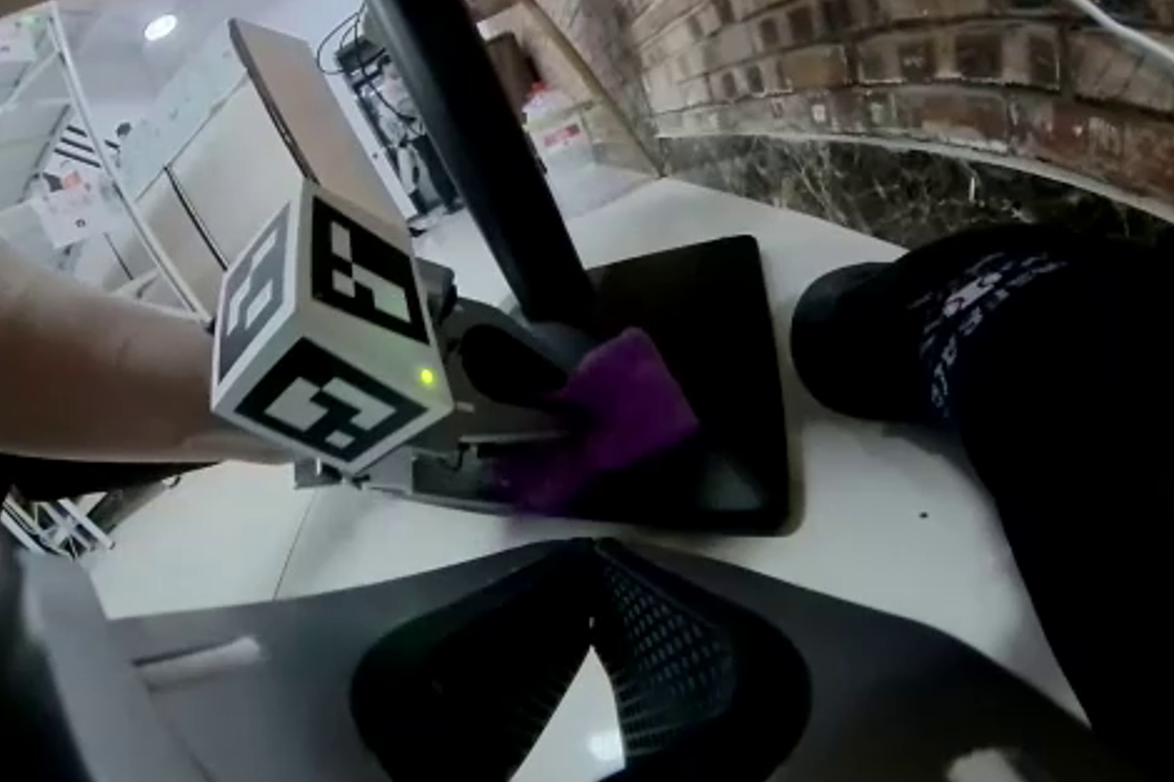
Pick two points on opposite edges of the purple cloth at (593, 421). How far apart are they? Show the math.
True size ~ 12.9 cm
Opposite edges: (500, 476), (671, 376)
Size in the image = sqrt((671 - 500)**2 + (476 - 376)**2) = 198 px
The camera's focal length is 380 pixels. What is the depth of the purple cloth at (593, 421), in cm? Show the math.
Depth = focal length * true size / size in the image = 380 * 12.9 / 198 = 24.8 cm
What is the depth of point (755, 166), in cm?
58.7
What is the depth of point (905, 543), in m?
0.162
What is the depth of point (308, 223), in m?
0.102
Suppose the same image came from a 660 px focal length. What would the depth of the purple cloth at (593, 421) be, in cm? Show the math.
Depth = focal length * true size / size in the image = 660 * 12.9 / 198 = 43.0 cm
